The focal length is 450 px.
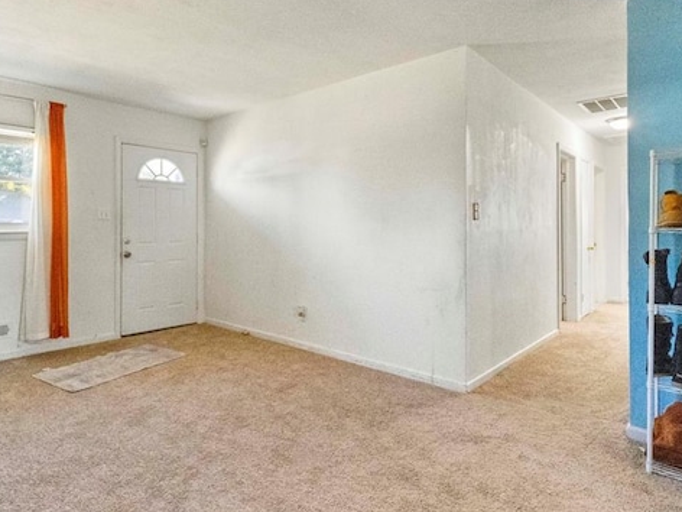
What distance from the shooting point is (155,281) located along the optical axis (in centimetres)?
494

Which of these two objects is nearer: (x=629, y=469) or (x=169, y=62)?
(x=629, y=469)

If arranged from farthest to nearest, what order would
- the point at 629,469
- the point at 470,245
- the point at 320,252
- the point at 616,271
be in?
the point at 616,271 > the point at 320,252 > the point at 470,245 > the point at 629,469

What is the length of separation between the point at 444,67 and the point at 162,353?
3394mm

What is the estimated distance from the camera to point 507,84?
3898 mm

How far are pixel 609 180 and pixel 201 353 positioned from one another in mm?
6367

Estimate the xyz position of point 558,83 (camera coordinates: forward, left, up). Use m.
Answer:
(4.08, -1.88, 1.51)

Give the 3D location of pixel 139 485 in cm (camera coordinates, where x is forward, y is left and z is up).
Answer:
(198, 92, -104)

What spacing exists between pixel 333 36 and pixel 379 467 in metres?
2.65

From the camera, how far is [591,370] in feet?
12.5

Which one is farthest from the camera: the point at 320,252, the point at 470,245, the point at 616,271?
the point at 616,271

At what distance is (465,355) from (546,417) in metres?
0.63

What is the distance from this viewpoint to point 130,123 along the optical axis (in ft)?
15.3

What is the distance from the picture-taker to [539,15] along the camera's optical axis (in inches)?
110

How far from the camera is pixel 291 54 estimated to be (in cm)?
332

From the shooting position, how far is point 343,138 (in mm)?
3997

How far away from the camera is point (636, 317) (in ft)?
8.64

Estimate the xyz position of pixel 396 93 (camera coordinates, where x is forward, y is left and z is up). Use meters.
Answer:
(3.61, -0.43, 1.29)

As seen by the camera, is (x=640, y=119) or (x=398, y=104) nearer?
(x=640, y=119)

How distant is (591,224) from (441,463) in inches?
209

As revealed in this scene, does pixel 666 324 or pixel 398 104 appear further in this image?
pixel 398 104

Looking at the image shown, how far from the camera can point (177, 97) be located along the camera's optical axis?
441cm

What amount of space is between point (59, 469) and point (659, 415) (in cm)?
302
